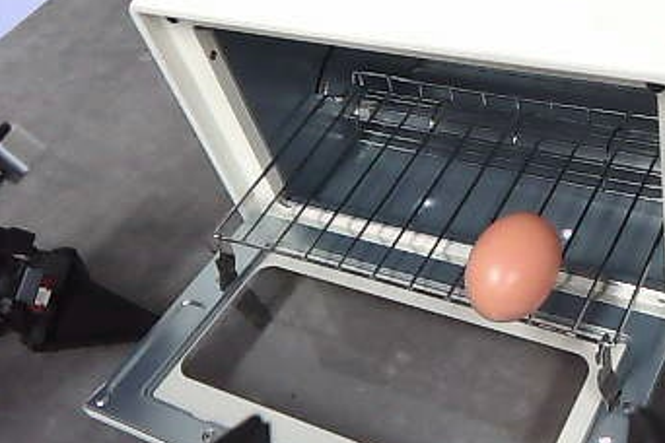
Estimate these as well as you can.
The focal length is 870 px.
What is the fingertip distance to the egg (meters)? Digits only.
0.300

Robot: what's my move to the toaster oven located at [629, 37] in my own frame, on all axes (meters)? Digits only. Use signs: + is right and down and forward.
0.073, -0.017, 0.252

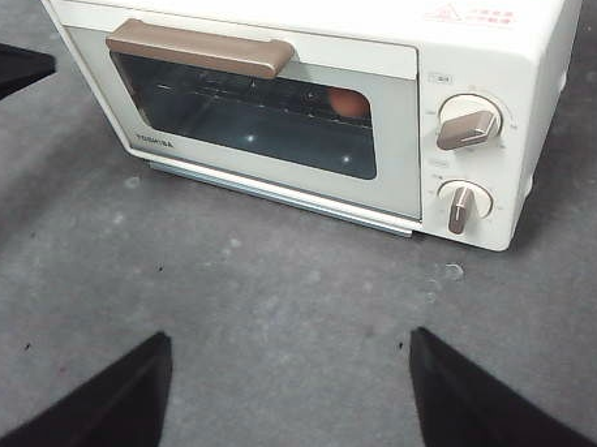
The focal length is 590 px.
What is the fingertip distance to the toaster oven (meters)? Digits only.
0.265

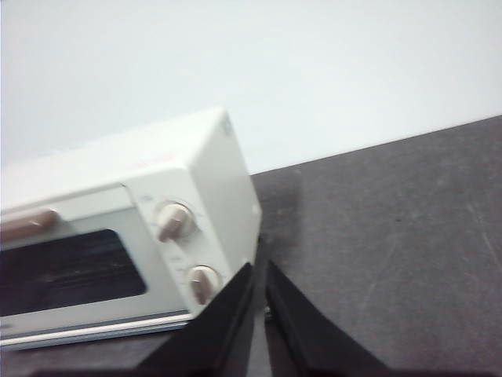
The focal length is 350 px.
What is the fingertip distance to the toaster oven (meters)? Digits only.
0.257

